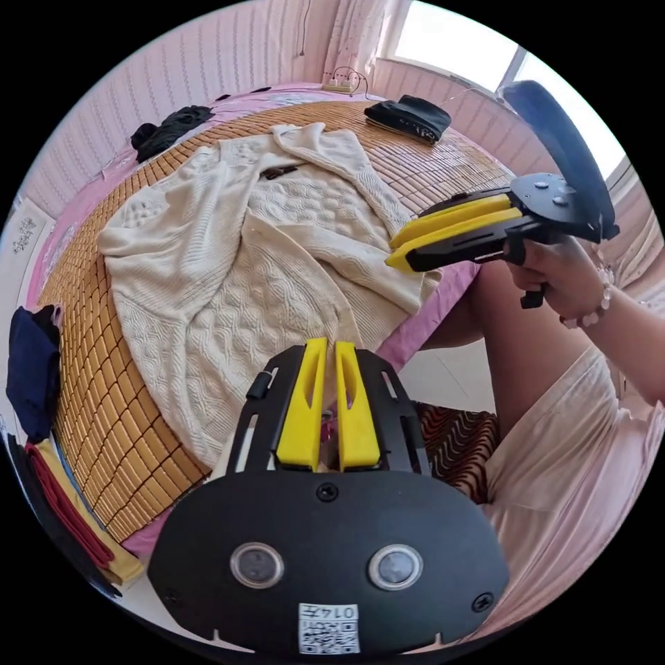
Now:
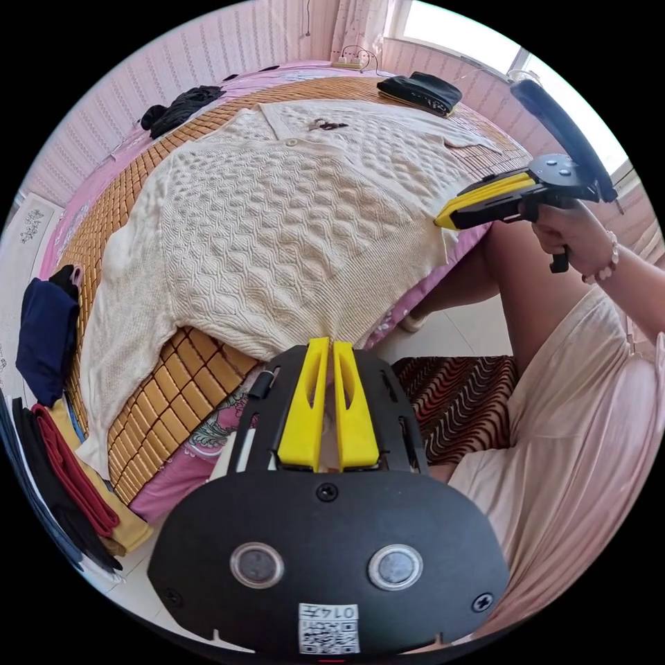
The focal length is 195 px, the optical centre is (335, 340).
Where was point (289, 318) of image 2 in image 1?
hidden
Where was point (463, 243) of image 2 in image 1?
[446, 296]
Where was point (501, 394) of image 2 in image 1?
[479, 455]
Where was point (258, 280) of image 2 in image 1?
[228, 367]
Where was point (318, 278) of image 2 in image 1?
hidden
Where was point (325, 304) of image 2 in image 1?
hidden
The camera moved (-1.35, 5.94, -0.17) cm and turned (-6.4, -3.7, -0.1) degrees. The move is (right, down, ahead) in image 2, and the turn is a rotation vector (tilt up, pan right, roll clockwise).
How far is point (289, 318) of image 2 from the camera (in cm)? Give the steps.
In image 1: hidden, so can't triangulate
Depth ≈ 16.3 cm
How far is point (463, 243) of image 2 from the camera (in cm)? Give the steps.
In image 1: (446, 296)
Lens distortion: too large to triangulate
Depth ≈ 22.4 cm
